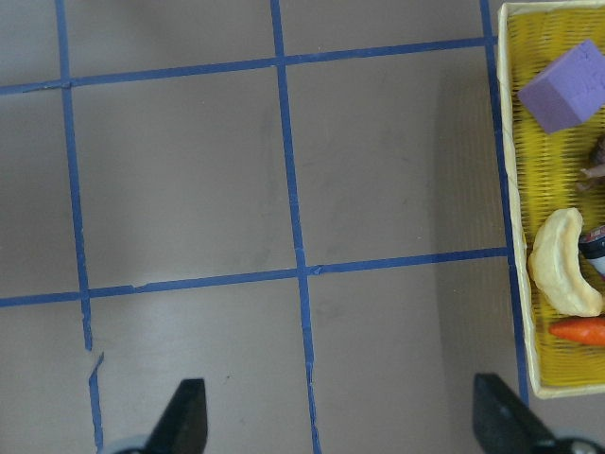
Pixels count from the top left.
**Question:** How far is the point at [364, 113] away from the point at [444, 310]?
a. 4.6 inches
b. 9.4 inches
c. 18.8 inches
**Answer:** b.

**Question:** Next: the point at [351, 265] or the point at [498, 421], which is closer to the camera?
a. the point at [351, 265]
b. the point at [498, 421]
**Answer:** b.

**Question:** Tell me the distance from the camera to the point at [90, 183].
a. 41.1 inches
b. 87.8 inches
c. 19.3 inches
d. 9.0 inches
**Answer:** c.

